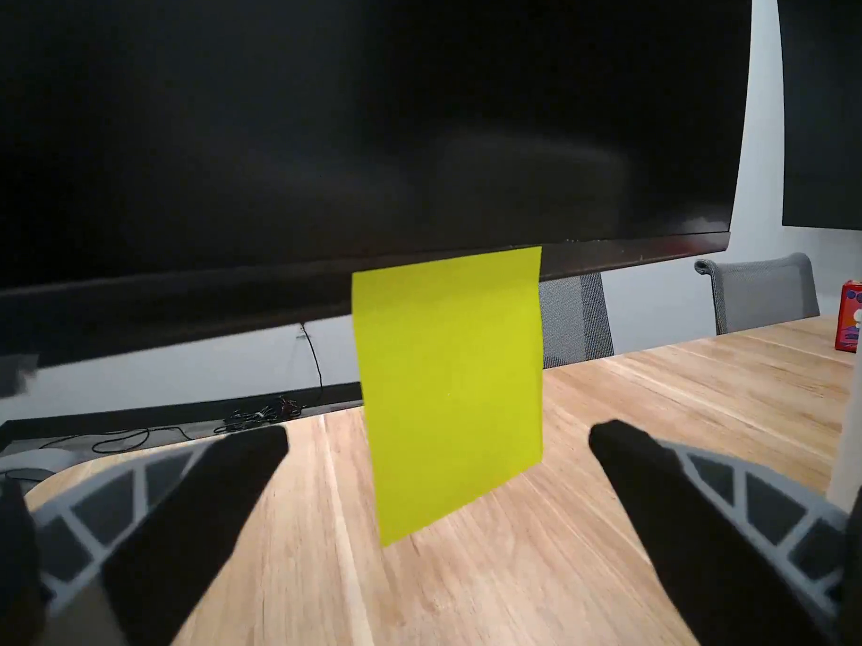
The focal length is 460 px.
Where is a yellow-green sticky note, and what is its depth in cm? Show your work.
Pixel: (446, 332)
Edges: (443, 260), (473, 499)
Span in the image = sqrt((473 - 443)^2 + (499 - 260)^2) = 241 px
True span ≈ 7.7 cm
Depth = focal length * true span / span in the image = 460 * 7.7 / 241 = 14.7 cm
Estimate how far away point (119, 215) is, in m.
0.07
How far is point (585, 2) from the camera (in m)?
0.15
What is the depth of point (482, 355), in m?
0.14
